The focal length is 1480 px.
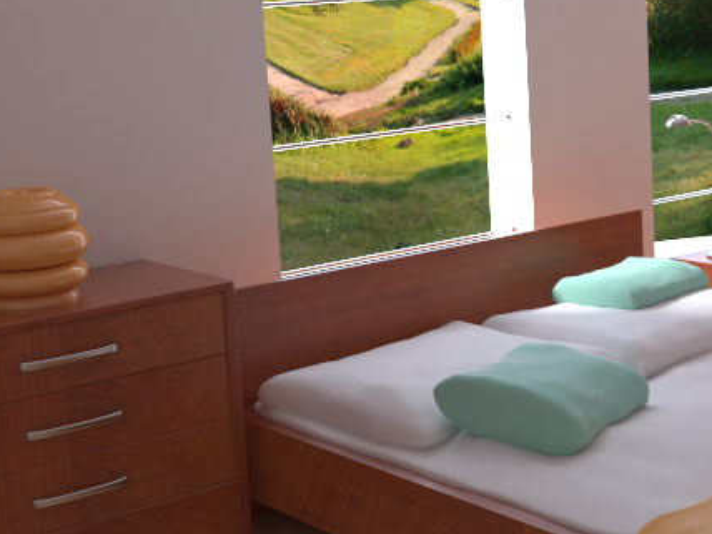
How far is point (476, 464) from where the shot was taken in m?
2.88

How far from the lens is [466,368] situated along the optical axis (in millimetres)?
3315

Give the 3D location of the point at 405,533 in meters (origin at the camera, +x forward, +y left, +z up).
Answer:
(2.95, -0.10, -0.52)

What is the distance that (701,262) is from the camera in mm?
4105

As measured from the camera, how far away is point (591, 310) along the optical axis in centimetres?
377

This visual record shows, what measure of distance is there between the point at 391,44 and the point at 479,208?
0.86 metres

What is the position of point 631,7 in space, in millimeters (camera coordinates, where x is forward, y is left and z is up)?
(4470, -840, 792)

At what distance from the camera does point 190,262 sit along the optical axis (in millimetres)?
3647

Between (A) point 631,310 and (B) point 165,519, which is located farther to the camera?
(A) point 631,310

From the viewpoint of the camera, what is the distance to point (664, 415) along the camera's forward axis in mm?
3091

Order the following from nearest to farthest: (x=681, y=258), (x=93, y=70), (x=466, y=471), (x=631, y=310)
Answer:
(x=466, y=471) → (x=93, y=70) → (x=631, y=310) → (x=681, y=258)

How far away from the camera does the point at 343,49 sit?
20.7 feet

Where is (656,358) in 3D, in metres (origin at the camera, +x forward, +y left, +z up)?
(3.44, -0.70, -0.21)

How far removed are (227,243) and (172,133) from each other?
320 millimetres

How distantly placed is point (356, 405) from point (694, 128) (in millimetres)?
4221

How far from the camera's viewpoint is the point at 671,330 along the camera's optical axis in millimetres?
3548

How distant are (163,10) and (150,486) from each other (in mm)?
1136

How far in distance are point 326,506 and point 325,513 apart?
0.02 m

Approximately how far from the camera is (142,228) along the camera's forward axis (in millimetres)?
3556

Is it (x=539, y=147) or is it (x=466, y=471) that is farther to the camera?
(x=539, y=147)

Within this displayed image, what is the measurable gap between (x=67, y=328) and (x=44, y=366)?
0.09 metres

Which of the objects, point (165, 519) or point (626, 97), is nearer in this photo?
point (165, 519)

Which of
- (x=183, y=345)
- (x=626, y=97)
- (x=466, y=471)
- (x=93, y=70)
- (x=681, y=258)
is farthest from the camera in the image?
(x=626, y=97)
